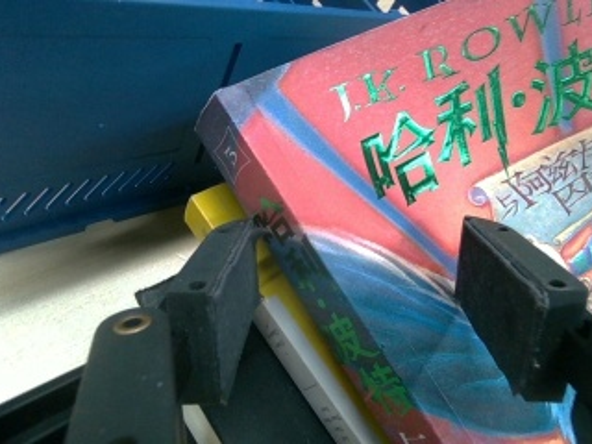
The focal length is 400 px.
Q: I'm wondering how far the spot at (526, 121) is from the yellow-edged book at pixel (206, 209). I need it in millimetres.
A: 107mm
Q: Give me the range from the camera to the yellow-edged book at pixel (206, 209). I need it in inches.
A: 4.2in
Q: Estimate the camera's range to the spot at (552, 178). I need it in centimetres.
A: 13.1cm
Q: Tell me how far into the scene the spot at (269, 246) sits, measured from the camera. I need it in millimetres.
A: 104mm
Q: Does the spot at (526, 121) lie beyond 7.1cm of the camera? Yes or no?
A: Yes
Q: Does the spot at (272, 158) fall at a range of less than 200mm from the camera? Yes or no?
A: Yes
